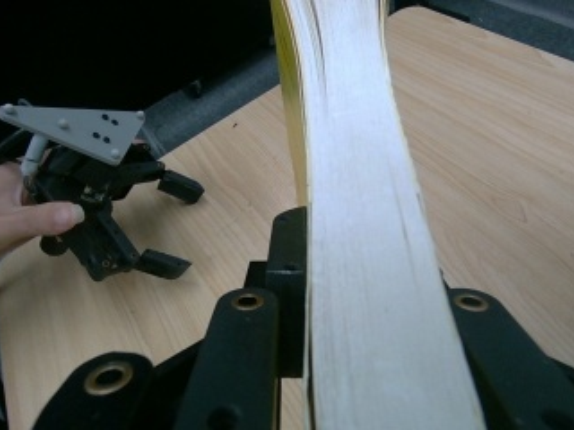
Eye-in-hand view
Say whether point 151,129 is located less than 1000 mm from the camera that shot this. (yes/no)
No
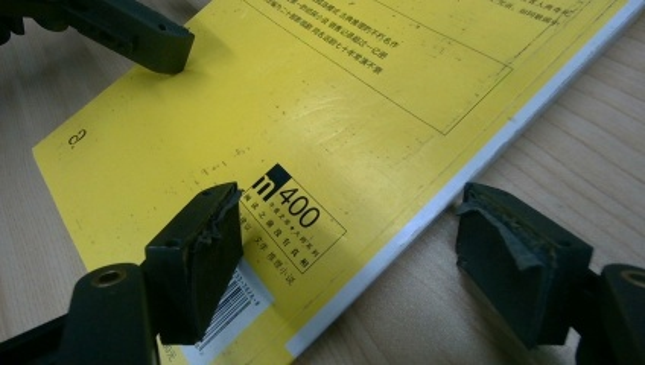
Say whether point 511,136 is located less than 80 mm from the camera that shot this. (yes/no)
No
